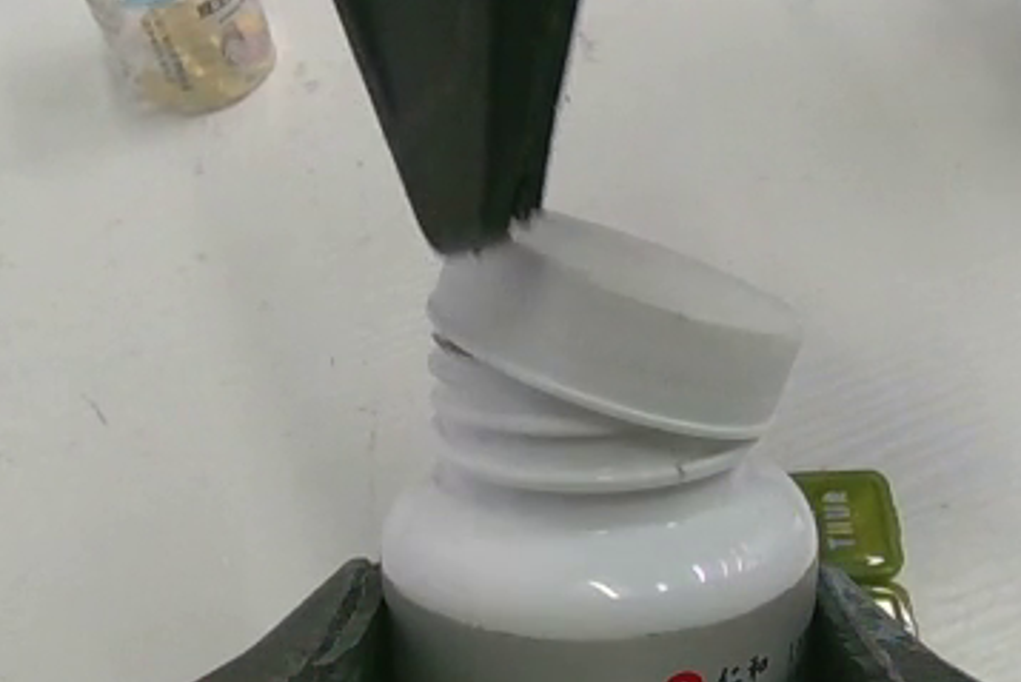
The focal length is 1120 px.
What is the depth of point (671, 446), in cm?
11.1
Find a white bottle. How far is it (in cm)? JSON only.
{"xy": [594, 569], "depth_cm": 10.9}
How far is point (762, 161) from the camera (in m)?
0.353
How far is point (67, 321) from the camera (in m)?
0.323
